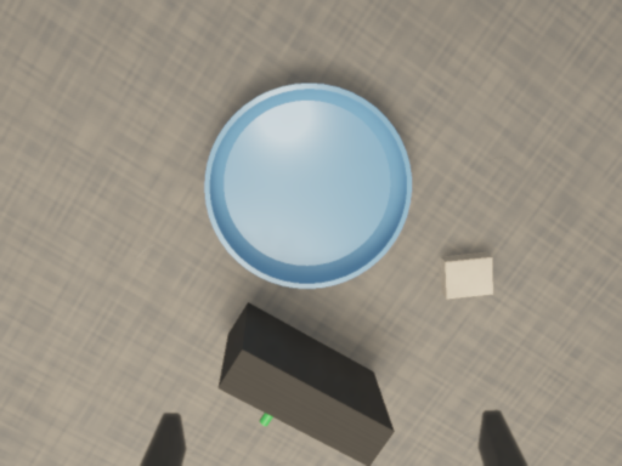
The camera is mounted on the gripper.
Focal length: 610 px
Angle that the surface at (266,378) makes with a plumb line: 90 deg
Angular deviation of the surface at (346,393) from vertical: 0 deg
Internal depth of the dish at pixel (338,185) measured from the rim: 0.7 in
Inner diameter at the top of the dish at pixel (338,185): 5.0 in
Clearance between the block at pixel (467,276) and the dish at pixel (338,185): 1.6 in
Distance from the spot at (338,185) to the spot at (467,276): 4.3 in
